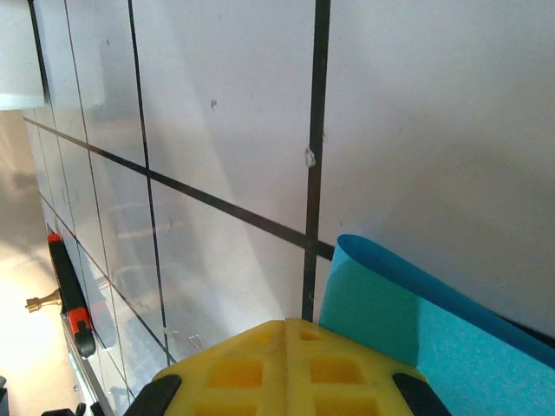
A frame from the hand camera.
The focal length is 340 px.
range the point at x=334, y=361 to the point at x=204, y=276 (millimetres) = 73
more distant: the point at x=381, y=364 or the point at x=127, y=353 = point at x=127, y=353
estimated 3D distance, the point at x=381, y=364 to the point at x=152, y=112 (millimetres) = 122
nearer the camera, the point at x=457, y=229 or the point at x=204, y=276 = point at x=457, y=229
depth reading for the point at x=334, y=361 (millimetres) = 70
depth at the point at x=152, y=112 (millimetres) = 137
